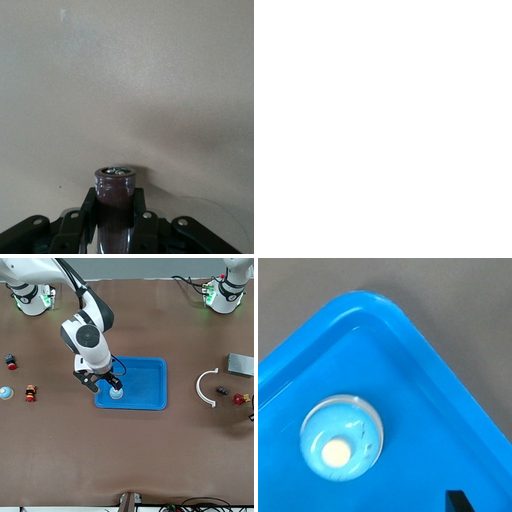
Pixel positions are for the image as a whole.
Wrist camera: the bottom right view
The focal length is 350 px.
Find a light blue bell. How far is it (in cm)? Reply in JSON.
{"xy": [341, 442], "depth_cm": 23.9}
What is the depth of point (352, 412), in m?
0.250
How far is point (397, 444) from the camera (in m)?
0.281
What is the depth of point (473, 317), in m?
0.267
